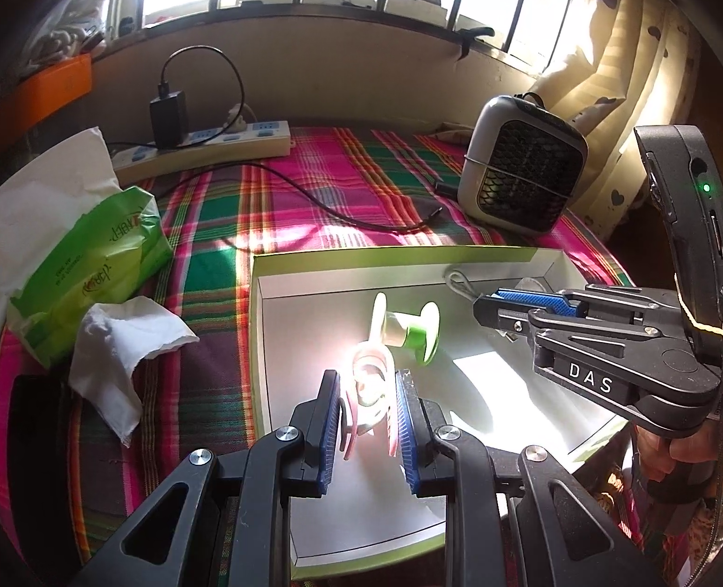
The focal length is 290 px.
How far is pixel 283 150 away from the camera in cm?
29.9

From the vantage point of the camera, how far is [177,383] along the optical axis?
0.411 ft

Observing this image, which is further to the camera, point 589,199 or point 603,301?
point 589,199

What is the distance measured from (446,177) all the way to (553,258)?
0.18 metres

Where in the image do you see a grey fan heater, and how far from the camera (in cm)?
[525, 165], 20.8 cm

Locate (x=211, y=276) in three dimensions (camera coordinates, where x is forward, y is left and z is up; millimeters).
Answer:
(173, 100, 12)

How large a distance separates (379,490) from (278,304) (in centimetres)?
11.6

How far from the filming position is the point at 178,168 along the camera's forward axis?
10.38 inches

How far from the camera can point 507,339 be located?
17.5cm

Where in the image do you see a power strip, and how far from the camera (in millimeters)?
(203, 146), 261 millimeters

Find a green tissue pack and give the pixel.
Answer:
(95,263)

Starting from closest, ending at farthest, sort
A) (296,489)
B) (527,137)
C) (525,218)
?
(296,489)
(527,137)
(525,218)

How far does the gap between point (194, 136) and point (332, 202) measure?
0.733ft

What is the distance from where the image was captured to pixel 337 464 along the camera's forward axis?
4.47 inches

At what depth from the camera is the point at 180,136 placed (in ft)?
0.84

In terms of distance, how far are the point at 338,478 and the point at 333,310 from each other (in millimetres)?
95

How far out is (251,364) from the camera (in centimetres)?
10.9

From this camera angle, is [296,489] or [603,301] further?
[603,301]

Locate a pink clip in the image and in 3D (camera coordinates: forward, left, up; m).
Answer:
(368, 384), at (0.118, -0.003, -0.039)

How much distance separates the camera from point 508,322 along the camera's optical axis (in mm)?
141

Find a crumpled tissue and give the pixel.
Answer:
(123, 347)

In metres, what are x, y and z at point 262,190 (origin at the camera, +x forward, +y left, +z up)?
(0.247, 0.093, 0.097)
